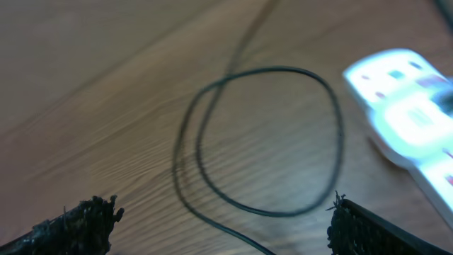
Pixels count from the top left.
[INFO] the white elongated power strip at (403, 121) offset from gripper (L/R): Right by 13.6cm
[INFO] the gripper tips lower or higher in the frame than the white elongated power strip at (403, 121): Lower
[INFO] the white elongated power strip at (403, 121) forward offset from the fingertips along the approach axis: 8.8cm
